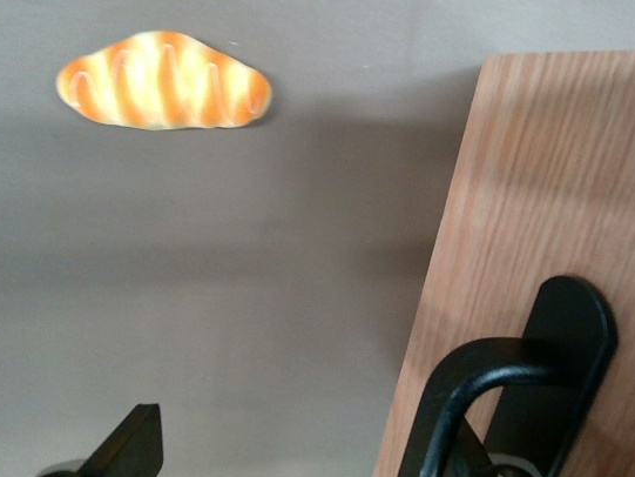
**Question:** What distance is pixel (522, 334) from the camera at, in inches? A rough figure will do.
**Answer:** I'd estimate 6in.

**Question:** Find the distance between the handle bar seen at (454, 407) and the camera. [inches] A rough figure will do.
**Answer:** The handle bar seen at (454, 407) sits about 5in away.

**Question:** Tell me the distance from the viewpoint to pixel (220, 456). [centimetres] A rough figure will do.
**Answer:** The camera is 45cm from pixel (220, 456).

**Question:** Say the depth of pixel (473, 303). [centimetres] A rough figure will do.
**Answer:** About 19cm from the camera.

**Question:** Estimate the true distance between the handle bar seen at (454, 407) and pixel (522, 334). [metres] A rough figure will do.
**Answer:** Close to 0.04m.

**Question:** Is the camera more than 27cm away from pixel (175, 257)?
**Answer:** yes

